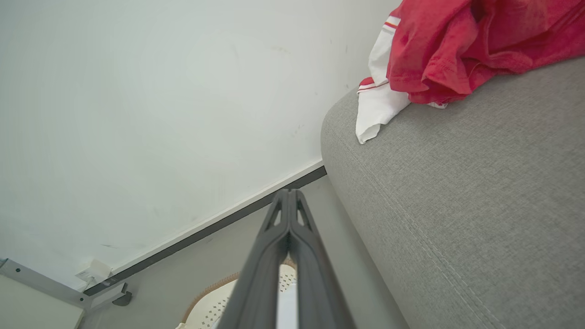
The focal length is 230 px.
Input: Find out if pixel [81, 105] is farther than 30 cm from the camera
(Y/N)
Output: Y
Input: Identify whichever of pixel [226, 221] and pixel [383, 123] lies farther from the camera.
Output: Pixel [226, 221], it's more distant.
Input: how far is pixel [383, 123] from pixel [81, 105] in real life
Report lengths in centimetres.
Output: About 73.7 cm apart.
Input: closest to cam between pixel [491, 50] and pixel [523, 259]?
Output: That would be pixel [523, 259].
